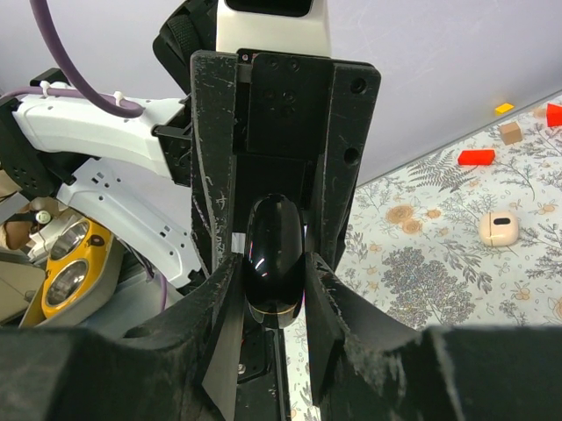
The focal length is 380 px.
Prompt: how much further is the spot at [209, 200] than the spot at [506, 394] from the cam
Tell me briefly.
Response: By about 14.1 cm.

Prompt: What's the camera depth reading for the spot at [266, 132]? Tell me briefly.
Response: 19.4 cm from the camera.

Prompt: Which is the closer of the two, the spot at [301, 237] or the spot at [169, 160]? Answer in a sentence.
Response: It looks like the spot at [301, 237] is nearer.

Prompt: From this vantage point, how far off is the spot at [4, 374]? Tell me briefly.
Response: Roughly 3.1 cm.

Prompt: For this image, determine the depth of the spot at [319, 55]. Answer in a sentence.
Response: That's 18.9 cm.

Prompt: Straight-line distance, the spot at [506, 394] to the spot at [169, 160]? Tell me briefly.
Response: Approximately 32.4 cm.

